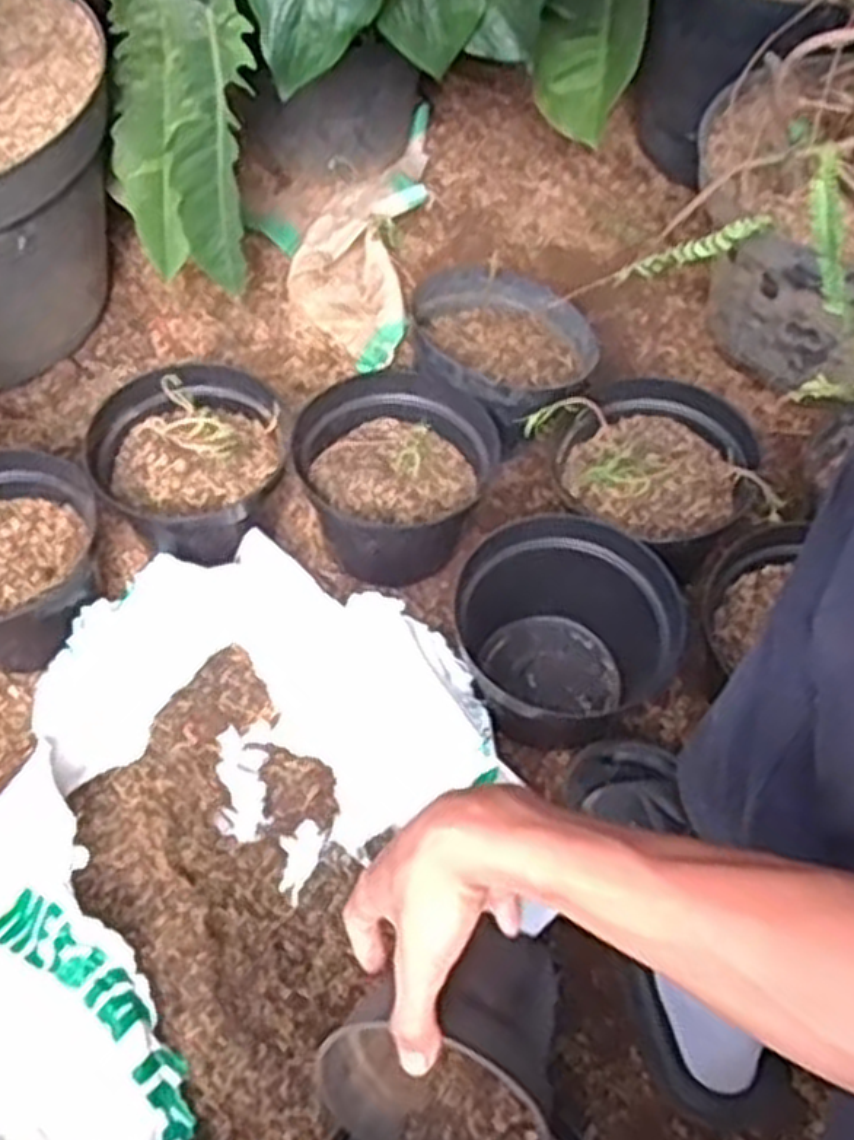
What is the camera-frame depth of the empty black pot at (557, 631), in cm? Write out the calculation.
Edges: (561, 513), (561, 749)
Physical span across the view ≈ 19.4 cm
Apparent span = 749 − 513 = 236 px
Focal length ≈ 1120 px
Distance from the camera = focal length × physical span / apparent span = 1120 × 19.4 / 236 = 92.1 cm
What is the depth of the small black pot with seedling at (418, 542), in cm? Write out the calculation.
Edges: (392, 370), (392, 588)
Physical span across the view ≈ 19.6 cm
Apparent span = 588 − 370 = 218 px
Distance from the camera = focal length × physical span / apparent span = 1120 × 19.6 / 218 = 100.7 cm
